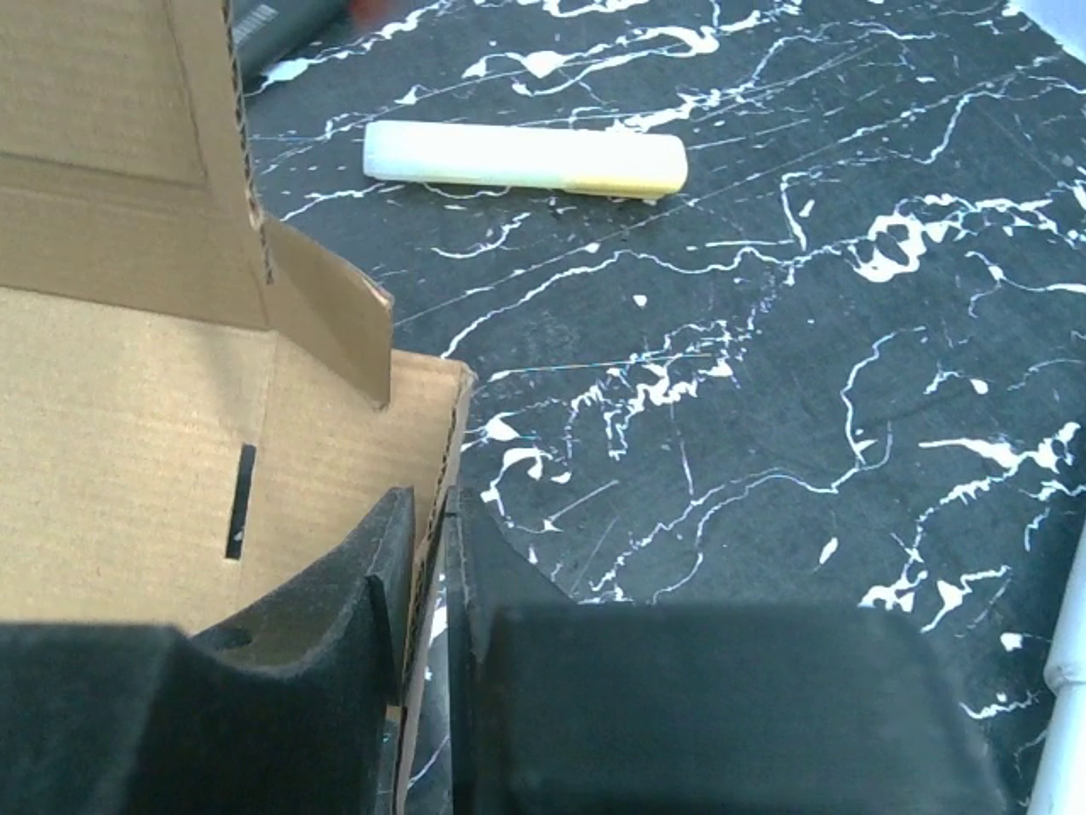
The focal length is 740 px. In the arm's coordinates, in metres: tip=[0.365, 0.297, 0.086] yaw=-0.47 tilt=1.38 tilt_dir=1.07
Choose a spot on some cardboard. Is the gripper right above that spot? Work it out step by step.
Cardboard: pixel (46, 323)
Spot straight below the gripper: (407, 592)
Error right in the image: about -0.087 m
Error up in the image: about 0.044 m
Image right, in the arm's axes = (cos(yaw), sin(yaw)) = (cos(-0.47), sin(-0.47)) = (0.892, -0.453)
Image up, in the arm's axes = (-sin(yaw), cos(yaw)) = (0.453, 0.892)
Move = error right * image right + error up * image up = -0.087 * (0.892, -0.453) + 0.044 * (0.453, 0.892) = (-0.058, 0.079) m
New position = tip + move = (0.365, 0.297) + (-0.058, 0.079) = (0.307, 0.376) m
Length of the move = sqrt((-0.058)^2 + 0.079^2) = 0.098 m
Lined up (within 0.02 m)? 0.098 >= 0.02, so no
